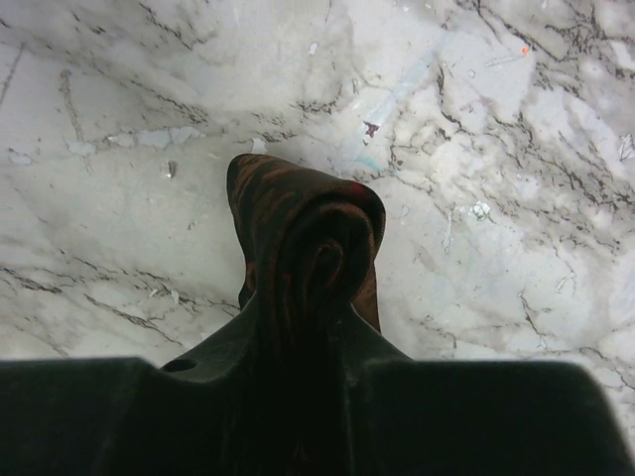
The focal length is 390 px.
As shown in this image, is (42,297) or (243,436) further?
(42,297)

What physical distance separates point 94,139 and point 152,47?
43 mm

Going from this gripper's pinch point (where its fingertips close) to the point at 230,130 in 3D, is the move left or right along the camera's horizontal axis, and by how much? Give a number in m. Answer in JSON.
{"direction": "left", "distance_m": 0.030}

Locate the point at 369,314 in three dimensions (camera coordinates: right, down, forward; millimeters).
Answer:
(22, 33, 175)

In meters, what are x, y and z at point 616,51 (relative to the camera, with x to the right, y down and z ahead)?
(0.122, -0.078, 0.158)

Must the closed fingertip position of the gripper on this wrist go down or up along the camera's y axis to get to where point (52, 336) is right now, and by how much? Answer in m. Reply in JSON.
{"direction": "down", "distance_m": 0.025}

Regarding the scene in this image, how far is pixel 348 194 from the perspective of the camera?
10.1cm

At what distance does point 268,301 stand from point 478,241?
0.391 ft

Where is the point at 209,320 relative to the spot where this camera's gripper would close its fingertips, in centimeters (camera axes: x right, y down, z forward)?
(-4.6, 1.8, 3.2)

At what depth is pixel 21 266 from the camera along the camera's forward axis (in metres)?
0.167

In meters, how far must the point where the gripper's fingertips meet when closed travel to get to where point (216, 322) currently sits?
0.057

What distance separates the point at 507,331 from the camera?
194mm

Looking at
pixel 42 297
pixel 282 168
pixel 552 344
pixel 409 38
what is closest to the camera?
pixel 282 168

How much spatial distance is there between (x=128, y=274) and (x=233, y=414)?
131 millimetres

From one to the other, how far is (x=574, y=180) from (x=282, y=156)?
0.131m

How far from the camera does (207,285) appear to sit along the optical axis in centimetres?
17.6

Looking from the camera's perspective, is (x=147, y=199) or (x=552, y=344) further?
(x=552, y=344)

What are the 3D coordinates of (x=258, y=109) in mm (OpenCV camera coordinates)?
(-25, -52, 155)

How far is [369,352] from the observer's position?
0.079m

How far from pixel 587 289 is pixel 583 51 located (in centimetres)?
10.9

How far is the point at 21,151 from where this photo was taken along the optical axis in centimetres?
15.3

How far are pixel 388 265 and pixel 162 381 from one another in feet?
0.480

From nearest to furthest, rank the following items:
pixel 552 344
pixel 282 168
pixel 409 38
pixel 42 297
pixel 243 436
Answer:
pixel 243 436
pixel 282 168
pixel 409 38
pixel 42 297
pixel 552 344

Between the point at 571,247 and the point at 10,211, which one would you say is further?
the point at 571,247

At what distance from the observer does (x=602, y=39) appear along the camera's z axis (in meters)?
0.156

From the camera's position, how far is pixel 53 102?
0.149m

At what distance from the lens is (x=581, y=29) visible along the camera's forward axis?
155mm
